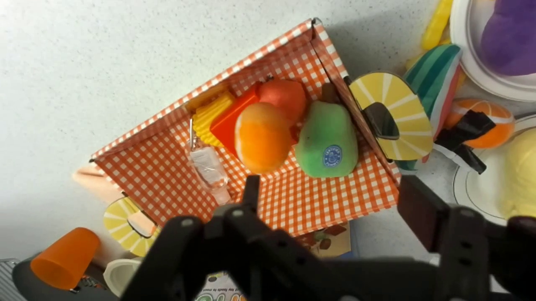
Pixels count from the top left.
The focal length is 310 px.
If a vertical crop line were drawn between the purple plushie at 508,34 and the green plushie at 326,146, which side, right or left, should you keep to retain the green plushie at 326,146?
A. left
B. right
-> A.
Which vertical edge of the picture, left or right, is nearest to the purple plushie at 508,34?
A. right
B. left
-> A.
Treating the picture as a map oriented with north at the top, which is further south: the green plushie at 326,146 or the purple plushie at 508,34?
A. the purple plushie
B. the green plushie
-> B.
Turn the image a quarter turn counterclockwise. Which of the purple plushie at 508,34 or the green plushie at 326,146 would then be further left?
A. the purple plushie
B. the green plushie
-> A.
